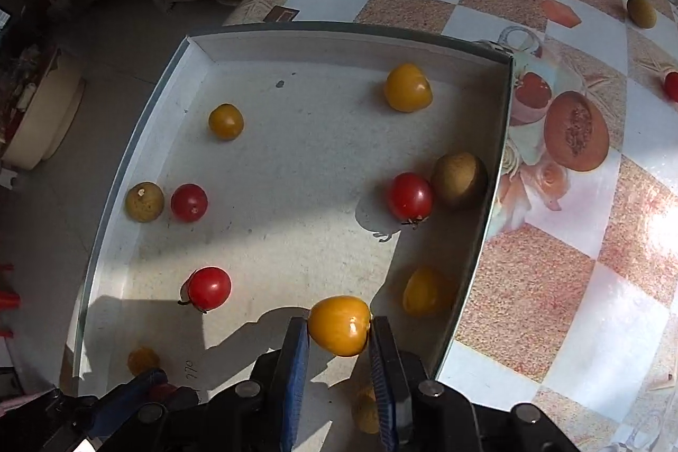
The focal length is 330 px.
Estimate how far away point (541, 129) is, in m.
0.14
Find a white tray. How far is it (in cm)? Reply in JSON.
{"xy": [345, 43], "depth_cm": 15.8}
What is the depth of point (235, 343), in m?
0.17
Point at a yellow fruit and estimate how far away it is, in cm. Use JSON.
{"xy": [339, 325], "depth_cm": 10.9}
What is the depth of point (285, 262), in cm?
16.6
